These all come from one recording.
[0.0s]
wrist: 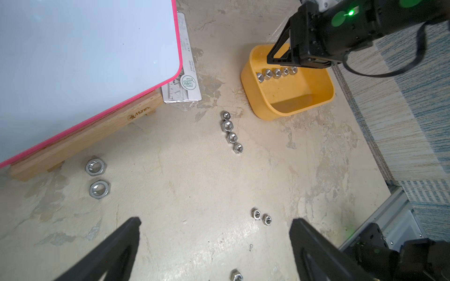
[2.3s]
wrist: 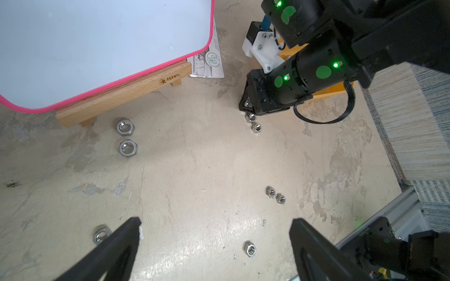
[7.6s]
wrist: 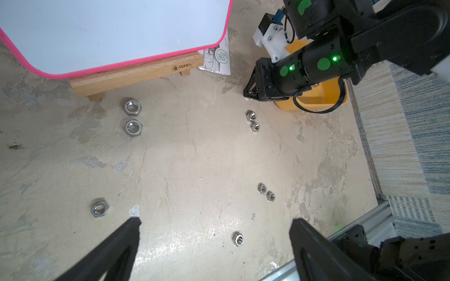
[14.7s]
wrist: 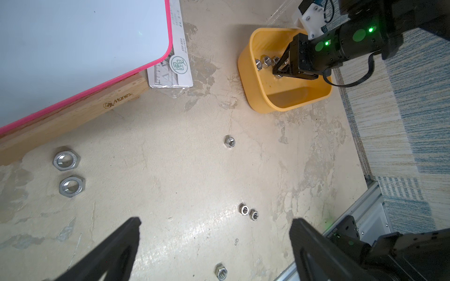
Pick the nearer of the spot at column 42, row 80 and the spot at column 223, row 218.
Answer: The spot at column 42, row 80.
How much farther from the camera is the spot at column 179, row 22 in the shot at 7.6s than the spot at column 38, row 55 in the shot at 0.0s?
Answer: 3.1 inches.
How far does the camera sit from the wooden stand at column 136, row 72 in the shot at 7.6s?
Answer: 8.6 inches.
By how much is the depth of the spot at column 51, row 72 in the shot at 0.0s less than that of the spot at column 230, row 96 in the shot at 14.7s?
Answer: 7.0 inches.
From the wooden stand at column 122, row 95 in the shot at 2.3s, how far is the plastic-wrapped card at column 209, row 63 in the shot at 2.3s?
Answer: 7.2 inches.
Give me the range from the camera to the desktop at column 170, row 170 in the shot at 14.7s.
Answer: 10.4 inches.
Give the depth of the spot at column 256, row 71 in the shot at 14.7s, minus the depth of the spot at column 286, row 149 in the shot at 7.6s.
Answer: -4.0 inches.
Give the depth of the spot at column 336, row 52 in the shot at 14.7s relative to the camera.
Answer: 10.6 inches.
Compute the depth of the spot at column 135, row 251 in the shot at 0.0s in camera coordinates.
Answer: 3.6 inches.
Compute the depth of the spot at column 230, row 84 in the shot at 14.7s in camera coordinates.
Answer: 13.3 inches.
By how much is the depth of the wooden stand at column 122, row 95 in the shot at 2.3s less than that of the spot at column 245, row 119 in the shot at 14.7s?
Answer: 5.2 inches.
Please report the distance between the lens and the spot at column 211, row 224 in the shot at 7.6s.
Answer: 11.2 inches.
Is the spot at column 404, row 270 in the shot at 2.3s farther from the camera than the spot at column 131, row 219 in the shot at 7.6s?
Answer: Yes.
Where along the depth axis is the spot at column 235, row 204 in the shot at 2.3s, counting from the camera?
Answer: 11.5 inches.
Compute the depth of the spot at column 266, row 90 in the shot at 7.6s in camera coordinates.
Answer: 10.9 inches.
